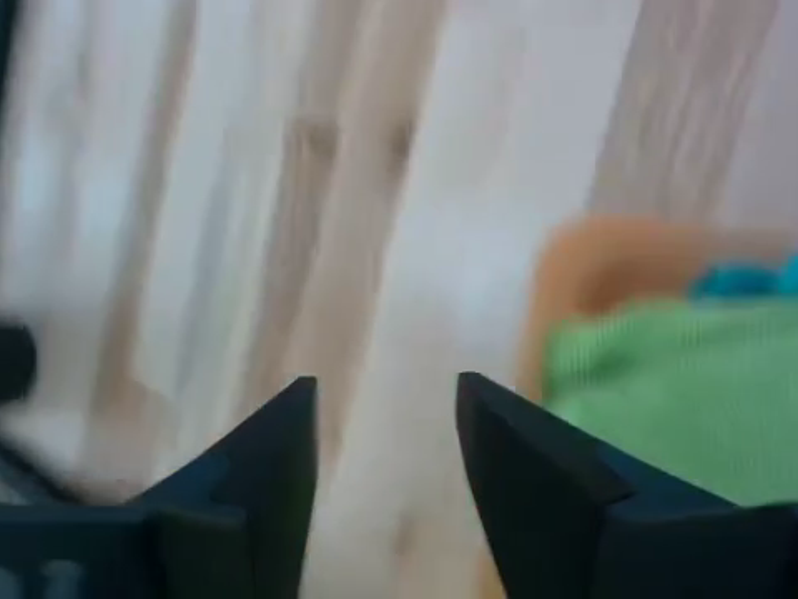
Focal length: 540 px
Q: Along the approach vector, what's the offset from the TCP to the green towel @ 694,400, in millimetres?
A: Still 40 mm.
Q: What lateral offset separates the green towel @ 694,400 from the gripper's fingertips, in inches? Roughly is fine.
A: Approximately 4 in right.
